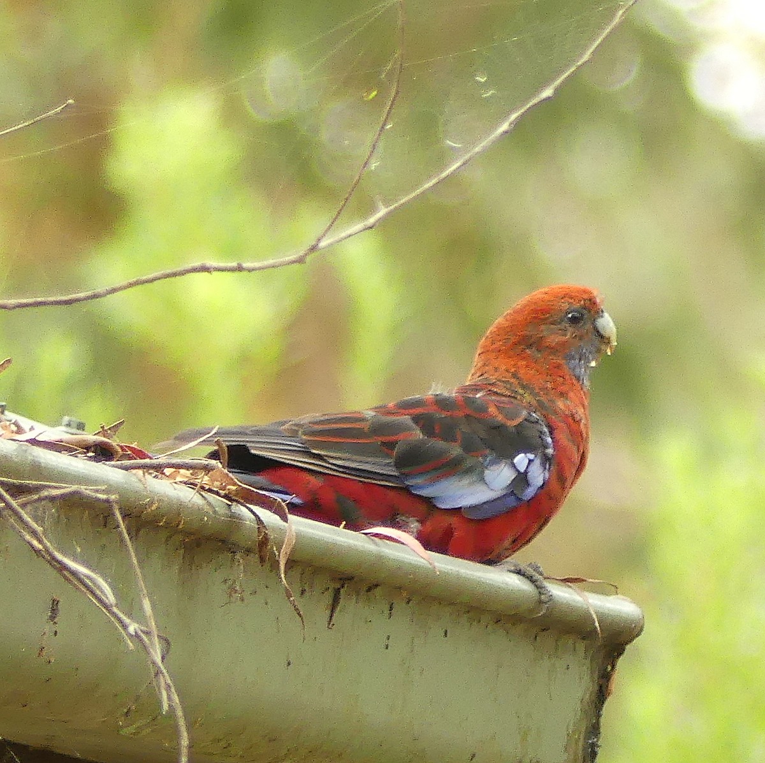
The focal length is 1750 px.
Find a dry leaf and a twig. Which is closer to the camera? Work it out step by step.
Dry leaf: pixel (402, 540), depth ≈ 80.3 cm
Twig: pixel (144, 599), depth ≈ 69.6 cm
Depths: 69.6 < 80.3
Closer to the camera: twig
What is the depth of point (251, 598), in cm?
73.9
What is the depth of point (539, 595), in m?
0.84
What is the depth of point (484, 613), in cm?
82.8
